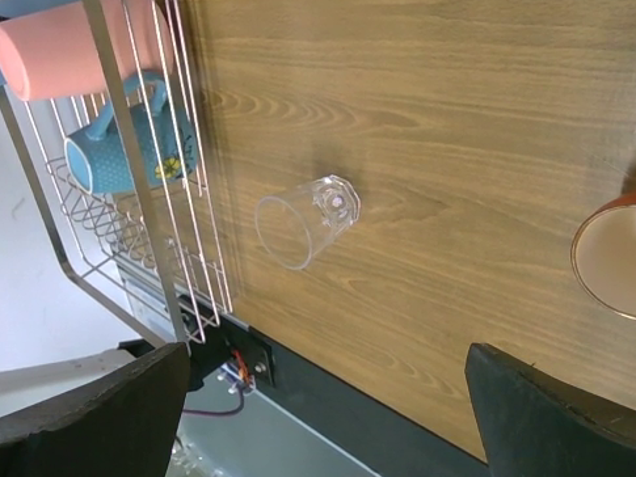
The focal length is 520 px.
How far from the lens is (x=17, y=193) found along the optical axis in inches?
30.19

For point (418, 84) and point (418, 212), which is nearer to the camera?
point (418, 84)

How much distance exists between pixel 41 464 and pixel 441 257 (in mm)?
359

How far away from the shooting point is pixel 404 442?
53.9cm

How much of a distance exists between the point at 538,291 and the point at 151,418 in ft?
1.004

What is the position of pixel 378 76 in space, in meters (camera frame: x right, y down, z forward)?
(0.043, -0.116, 0.372)

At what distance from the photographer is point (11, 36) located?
0.402 meters

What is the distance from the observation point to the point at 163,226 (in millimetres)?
719

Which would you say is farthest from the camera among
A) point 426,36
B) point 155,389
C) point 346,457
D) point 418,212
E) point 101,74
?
point 346,457

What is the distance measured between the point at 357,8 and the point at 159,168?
24.1 cm

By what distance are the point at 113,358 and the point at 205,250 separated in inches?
6.78

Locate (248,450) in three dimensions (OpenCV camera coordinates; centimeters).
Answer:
(-12.2, 37.2, 88.4)

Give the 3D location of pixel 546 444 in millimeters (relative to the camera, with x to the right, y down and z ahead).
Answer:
(43, 39, 94)

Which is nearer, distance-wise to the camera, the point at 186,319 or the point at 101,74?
the point at 101,74

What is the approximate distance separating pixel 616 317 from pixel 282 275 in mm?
341

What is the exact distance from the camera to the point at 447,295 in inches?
16.23

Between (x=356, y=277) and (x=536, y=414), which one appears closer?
(x=536, y=414)

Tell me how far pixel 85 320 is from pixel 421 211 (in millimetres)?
735

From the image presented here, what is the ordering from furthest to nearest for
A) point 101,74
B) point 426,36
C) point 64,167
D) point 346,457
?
point 64,167 > point 346,457 > point 101,74 > point 426,36

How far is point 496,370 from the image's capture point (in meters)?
0.121

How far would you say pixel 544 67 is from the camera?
0.290 metres

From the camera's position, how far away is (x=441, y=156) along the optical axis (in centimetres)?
36.2

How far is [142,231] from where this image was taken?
773 mm
